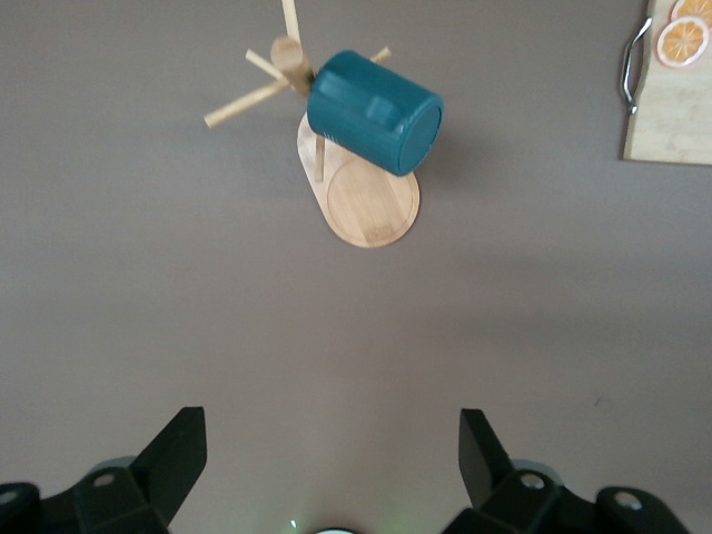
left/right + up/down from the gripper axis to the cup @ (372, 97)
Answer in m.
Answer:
0.020 metres to the right and 0.184 metres up.
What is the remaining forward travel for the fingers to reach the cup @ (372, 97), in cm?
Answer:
Approx. 19.3 centimetres.
